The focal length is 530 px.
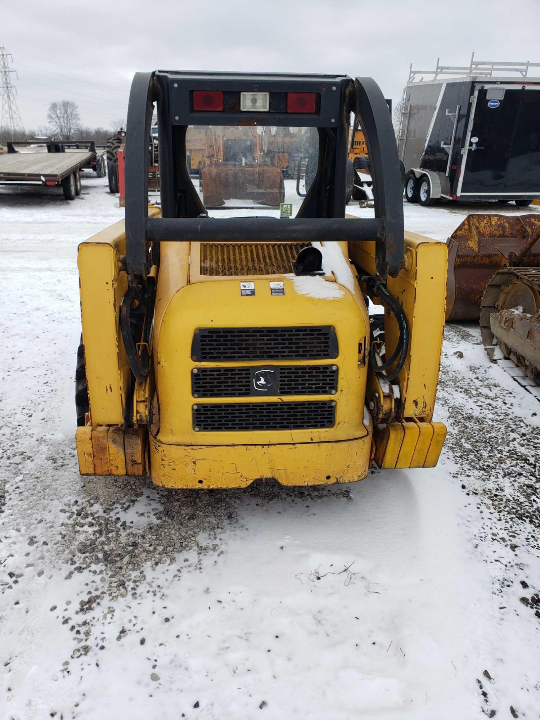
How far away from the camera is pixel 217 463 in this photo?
2.67m

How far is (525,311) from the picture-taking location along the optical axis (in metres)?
4.79

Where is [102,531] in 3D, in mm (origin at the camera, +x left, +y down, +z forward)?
(889, 906, 2822)

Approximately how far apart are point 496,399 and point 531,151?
11.0 meters

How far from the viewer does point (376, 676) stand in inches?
81.8

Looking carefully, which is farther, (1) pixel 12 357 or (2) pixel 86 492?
(1) pixel 12 357

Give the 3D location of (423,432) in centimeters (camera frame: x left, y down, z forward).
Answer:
(-80, 38, 279)

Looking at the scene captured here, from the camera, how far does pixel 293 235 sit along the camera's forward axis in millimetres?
2338

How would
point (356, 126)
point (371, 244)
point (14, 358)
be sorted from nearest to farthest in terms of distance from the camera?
point (371, 244), point (356, 126), point (14, 358)

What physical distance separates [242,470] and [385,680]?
1101 mm

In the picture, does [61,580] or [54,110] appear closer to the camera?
[61,580]

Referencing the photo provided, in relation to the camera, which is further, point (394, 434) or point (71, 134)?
point (71, 134)

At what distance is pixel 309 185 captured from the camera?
3.36m

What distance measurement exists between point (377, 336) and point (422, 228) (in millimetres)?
8849

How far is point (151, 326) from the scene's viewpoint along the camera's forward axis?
2.98 m

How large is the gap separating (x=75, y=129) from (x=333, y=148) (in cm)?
7045

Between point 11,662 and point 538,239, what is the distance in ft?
17.5

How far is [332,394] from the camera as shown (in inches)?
105

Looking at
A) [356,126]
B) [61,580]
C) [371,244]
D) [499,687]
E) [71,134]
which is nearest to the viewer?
[499,687]

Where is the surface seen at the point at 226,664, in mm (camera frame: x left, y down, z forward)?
(174, 1211, 2119)

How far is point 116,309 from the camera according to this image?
2492 millimetres

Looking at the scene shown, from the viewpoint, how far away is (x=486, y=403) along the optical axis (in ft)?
14.2

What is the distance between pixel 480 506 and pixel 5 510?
8.86ft
